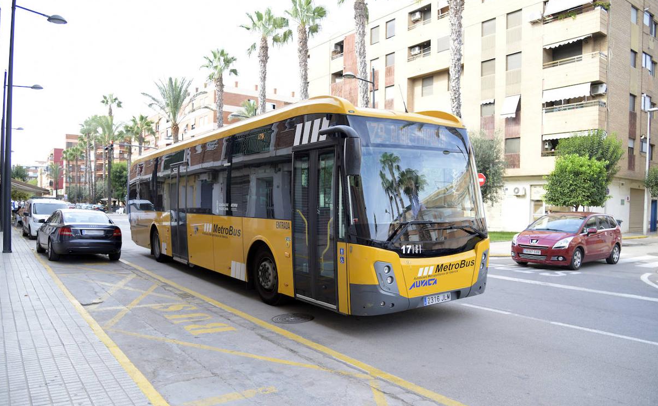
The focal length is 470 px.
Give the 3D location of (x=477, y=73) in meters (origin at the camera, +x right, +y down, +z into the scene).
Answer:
(10.74, -9.42, 34.15)

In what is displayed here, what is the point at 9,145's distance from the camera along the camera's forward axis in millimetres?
15059

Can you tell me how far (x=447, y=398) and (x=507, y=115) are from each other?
1218 inches

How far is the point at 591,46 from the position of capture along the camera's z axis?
29115 millimetres

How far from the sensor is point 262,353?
5.48m

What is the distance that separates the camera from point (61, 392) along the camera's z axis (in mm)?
4172

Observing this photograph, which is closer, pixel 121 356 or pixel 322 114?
pixel 121 356

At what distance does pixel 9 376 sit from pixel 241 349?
234cm

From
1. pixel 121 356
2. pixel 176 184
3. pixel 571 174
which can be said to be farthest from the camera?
pixel 571 174

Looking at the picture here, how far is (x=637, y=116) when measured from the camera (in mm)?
32729

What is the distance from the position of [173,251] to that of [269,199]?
5.30m

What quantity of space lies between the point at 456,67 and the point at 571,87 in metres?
13.3

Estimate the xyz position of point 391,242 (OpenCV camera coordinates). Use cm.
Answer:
(79, 50, 596)

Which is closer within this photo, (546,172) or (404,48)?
(546,172)

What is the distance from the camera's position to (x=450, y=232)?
6570 millimetres

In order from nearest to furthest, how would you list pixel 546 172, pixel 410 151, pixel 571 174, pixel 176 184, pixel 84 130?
pixel 410 151 < pixel 176 184 < pixel 571 174 < pixel 546 172 < pixel 84 130

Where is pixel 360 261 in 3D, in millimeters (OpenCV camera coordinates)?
(392, 736, 5905)

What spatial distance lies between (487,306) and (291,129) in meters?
4.58

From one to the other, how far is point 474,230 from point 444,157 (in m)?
1.17

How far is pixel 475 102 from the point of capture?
34.3 m

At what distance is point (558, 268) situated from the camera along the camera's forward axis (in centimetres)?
1387

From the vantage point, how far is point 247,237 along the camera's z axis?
8.31 m

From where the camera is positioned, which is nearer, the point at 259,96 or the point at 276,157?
the point at 276,157
